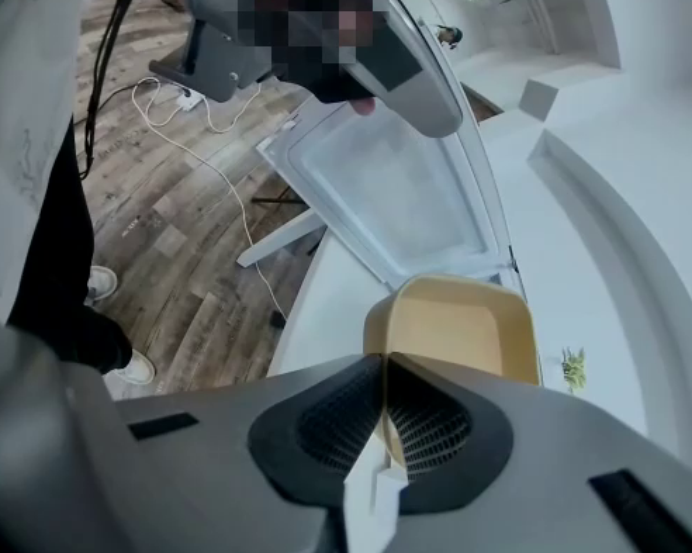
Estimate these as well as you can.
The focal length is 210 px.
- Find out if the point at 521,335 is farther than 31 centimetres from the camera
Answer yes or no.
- no
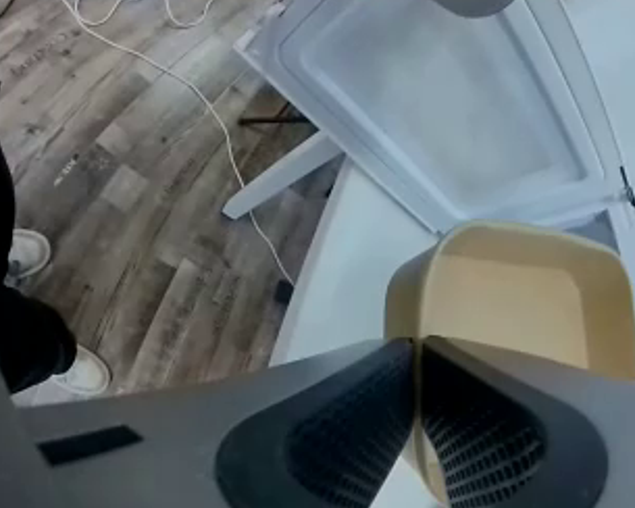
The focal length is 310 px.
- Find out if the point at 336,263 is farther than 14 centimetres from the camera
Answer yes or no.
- yes
